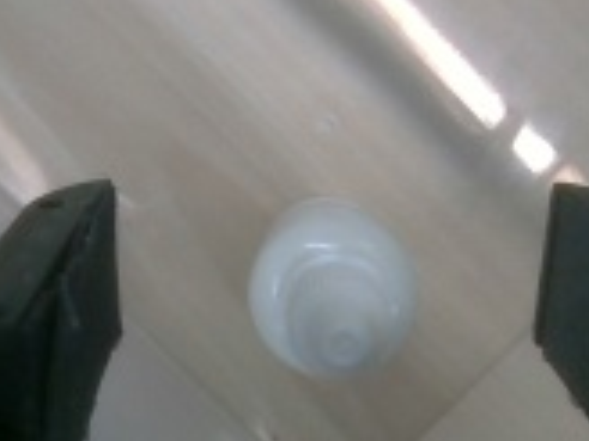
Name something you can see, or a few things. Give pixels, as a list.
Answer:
- small white bottle (332, 285)

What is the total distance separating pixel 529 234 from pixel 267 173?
0.067 m

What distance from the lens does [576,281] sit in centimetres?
9.9

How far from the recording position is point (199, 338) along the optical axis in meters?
0.199

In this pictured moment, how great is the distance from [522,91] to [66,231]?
0.139 meters

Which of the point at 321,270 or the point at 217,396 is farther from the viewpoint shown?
the point at 217,396

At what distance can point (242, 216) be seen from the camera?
197 mm

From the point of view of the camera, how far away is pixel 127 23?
191 mm

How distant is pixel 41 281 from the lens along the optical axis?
77mm

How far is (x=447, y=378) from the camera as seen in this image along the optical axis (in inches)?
7.96

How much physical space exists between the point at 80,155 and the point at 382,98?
0.253 feet

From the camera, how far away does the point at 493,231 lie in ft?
0.651

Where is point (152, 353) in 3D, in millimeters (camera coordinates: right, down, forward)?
(-36, 34, 200)

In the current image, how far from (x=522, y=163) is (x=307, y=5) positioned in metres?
0.066

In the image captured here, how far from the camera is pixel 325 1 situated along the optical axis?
0.192 meters

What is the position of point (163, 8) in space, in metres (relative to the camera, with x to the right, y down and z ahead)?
(-0.033, -0.053, 0.191)

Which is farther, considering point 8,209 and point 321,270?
point 8,209
